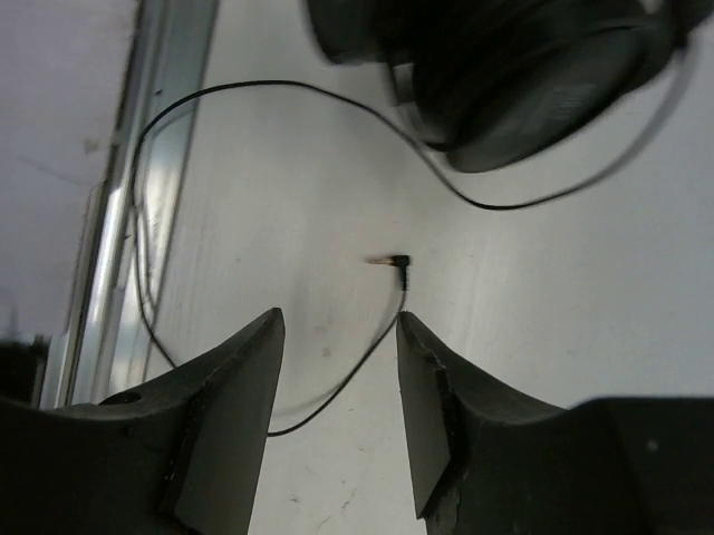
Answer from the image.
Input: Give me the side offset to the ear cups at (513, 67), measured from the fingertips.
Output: Right by 4.9 cm
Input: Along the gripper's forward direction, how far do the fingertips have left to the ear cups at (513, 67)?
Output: 3.8 cm
